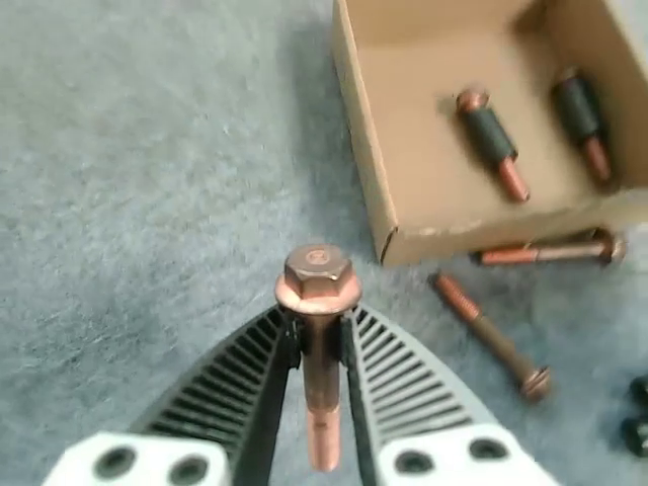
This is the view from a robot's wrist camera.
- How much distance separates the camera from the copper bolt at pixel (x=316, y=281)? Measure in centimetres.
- 11.7 centimetres
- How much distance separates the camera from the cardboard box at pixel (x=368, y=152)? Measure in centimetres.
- 23.1 centimetres
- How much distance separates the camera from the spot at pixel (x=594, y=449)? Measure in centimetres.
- 21.9 centimetres
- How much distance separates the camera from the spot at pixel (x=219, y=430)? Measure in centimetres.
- 8.4 centimetres
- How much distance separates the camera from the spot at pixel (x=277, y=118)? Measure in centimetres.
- 29.6 centimetres
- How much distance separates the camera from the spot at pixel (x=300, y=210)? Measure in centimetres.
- 27.0 centimetres
